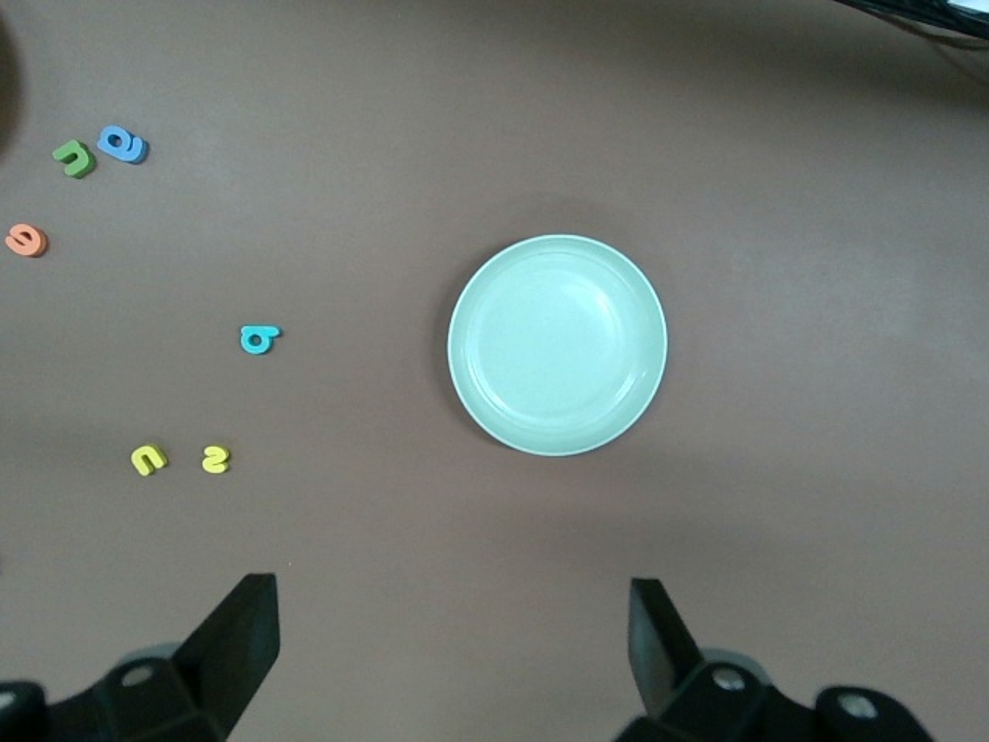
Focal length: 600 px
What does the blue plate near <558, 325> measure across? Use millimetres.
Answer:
Roughly 196mm.
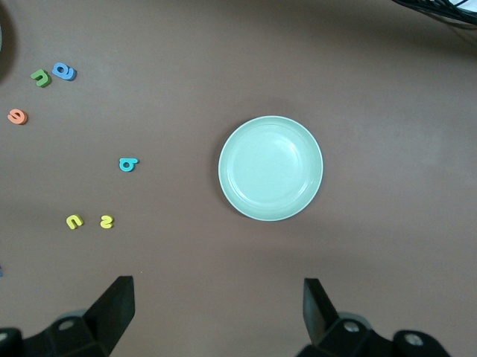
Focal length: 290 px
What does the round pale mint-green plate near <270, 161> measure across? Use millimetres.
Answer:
Roughly 197mm.
